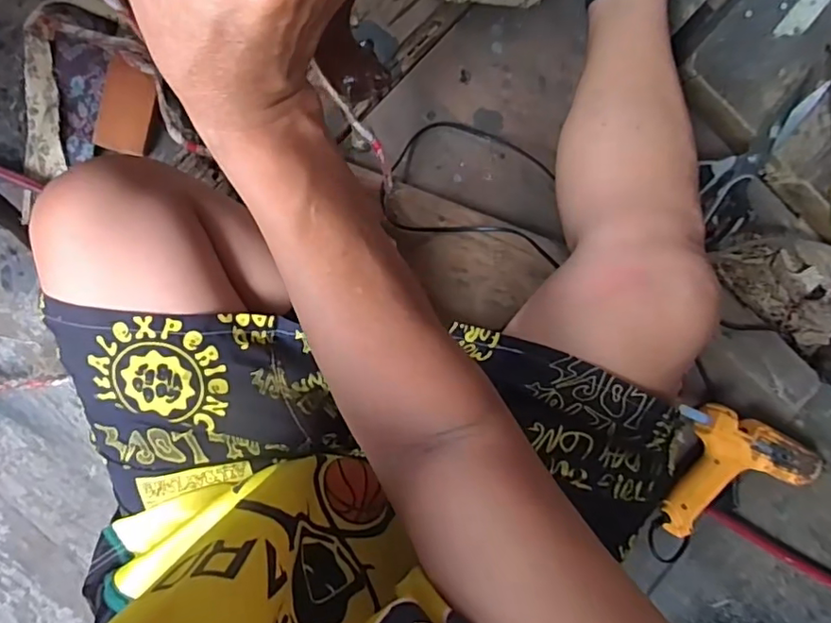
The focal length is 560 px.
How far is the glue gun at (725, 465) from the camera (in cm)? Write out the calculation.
Edges: (663, 528), (822, 462)
Actual span ~ 19.7 cm
Span in pixels = sqrt((822 - 663)**2 + (528 - 462)**2) = 172 px
Depth = focal length * actual span / span in pixels = 560 * 19.7 / 172 = 64.1 cm
